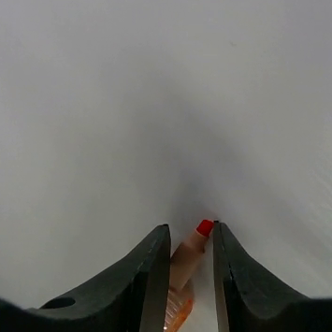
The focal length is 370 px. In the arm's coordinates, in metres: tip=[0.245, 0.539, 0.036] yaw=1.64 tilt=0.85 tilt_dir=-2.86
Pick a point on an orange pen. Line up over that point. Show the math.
Orange pen: pixel (185, 260)
Spot straight below the gripper: (193, 232)
Error right in the picture ≈ -0.003 m
Error up in the picture ≈ -0.011 m
Picture right, in the arm's axes = (cos(yaw), sin(yaw)) = (cos(1.64), sin(1.64)) = (-0.069, 0.998)
Picture up, in the arm's axes = (-sin(yaw), cos(yaw)) = (-0.998, -0.069)
Move = error right × picture right + error up × picture up = -0.003 × (-0.069, 0.998) + (-0.011) × (-0.998, -0.069) = (0.011, -0.002) m
Target = tip + move = (0.245, 0.539) + (0.011, -0.002) = (0.256, 0.537) m
Distance to move = √(0.011² + (-0.002)²) = 0.011 m
Already lined up (within 0.02 m)? 0.011 < 0.02, so yes
